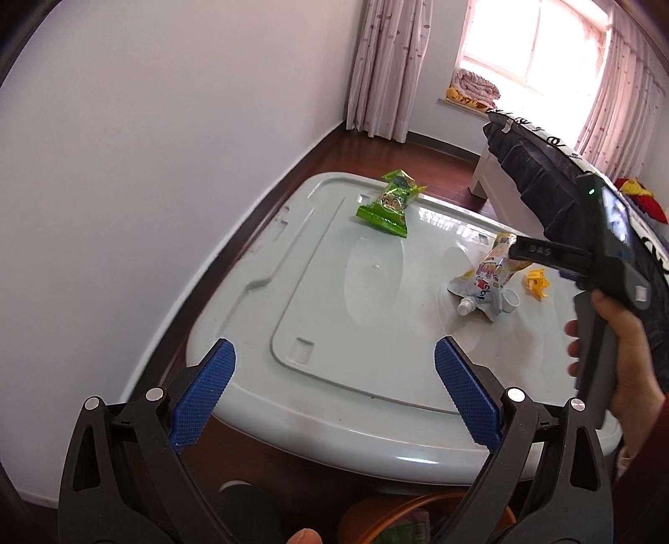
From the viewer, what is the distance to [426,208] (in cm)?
43.3

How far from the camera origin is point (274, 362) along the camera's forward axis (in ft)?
0.71

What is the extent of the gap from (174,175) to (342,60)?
1350mm

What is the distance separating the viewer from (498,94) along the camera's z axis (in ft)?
4.62

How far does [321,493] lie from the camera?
14.97 inches

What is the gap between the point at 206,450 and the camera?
15.84 inches

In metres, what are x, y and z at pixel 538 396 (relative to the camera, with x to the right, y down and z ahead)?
(0.239, 0.147, 0.208)

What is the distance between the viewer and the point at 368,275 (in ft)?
1.00

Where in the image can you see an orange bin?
(418,519)

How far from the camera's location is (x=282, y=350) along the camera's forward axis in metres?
0.23

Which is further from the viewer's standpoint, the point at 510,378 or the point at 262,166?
the point at 262,166

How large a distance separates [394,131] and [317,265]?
1793 mm

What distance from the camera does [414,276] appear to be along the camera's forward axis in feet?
1.04

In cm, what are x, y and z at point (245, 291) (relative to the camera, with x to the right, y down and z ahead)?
(-9.7, 2.0, 26.3)

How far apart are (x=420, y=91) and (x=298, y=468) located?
2183mm

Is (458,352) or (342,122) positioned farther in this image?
(342,122)

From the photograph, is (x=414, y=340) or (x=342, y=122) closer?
(x=414, y=340)

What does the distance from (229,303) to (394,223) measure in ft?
0.80
